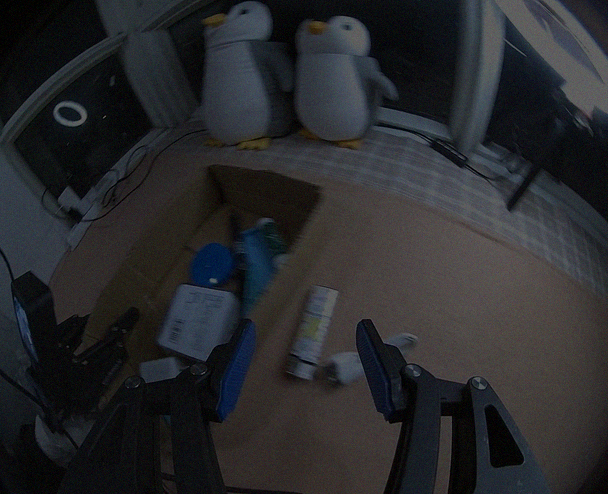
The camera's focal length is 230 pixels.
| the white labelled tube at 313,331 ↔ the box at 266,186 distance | 15.0 cm |
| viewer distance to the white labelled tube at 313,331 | 19.1 cm |
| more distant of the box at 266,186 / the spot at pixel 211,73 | The spot at pixel 211,73 |
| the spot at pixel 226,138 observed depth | 35.9 cm |
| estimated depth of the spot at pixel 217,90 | 28.9 cm |
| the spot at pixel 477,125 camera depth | 23.2 cm |
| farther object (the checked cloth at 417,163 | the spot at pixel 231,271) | The checked cloth at 417,163 |
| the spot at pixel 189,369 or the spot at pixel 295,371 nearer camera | The spot at pixel 189,369 |
